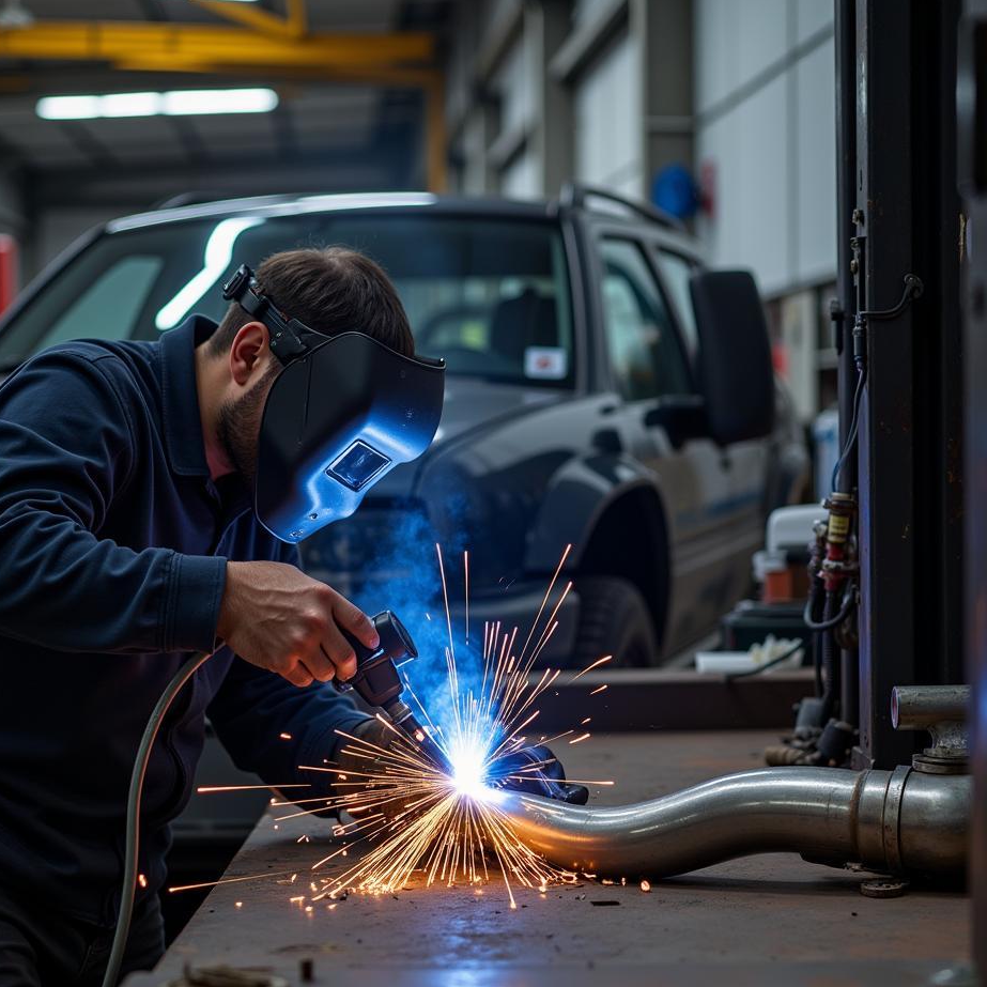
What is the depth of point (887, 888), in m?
1.75
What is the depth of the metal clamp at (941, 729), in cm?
178.9
